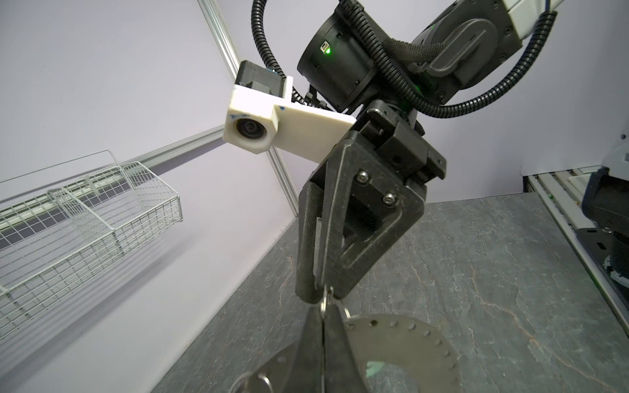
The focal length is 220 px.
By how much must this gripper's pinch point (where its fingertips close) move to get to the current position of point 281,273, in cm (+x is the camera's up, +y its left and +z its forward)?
(-15.4, 9.9, 51.2)

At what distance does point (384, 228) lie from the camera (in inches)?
5.09

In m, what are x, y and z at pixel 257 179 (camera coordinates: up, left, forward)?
(0.046, 0.220, 0.797)

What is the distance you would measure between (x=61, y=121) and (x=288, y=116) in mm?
522

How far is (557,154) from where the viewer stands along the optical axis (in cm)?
52.3

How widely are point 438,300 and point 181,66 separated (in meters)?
0.797

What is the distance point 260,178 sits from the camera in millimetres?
813

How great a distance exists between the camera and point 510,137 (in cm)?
54.6

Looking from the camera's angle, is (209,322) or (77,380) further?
(209,322)

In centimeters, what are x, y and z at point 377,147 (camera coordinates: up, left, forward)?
(2.7, -3.8, 14.0)

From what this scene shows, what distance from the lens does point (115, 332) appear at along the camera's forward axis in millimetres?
439

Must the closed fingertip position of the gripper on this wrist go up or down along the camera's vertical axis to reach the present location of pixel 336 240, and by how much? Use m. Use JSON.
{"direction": "up", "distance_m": 0.028}

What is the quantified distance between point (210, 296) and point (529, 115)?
0.902 m

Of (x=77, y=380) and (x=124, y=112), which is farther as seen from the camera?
(x=124, y=112)

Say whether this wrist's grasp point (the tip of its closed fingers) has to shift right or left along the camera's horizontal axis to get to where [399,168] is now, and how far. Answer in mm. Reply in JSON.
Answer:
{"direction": "right", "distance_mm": 52}

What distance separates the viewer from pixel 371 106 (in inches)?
5.25

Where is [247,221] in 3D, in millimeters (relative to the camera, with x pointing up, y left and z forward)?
(-88, 236, 736)

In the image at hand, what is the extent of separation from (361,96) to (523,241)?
1.454 feet

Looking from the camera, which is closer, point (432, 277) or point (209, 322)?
point (432, 277)

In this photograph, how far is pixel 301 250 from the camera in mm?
140

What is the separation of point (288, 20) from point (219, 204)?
21.15 inches

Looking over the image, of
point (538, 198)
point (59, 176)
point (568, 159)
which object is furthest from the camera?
point (568, 159)

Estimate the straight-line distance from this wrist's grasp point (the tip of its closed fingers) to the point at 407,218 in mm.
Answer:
76

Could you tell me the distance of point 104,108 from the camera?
1.496 ft

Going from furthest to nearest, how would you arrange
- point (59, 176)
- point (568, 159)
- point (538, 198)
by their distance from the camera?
1. point (568, 159)
2. point (538, 198)
3. point (59, 176)

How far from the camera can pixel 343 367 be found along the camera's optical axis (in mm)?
63

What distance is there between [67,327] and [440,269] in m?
0.686
